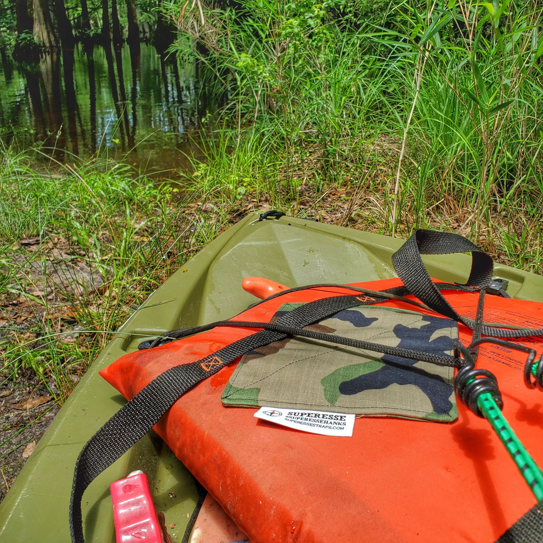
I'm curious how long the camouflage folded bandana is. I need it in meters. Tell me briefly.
The real-world length of the camouflage folded bandana comes to approximately 0.162 m.

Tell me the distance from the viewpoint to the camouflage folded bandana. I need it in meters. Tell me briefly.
In camera coordinates, the camouflage folded bandana has a depth of 0.469 m.

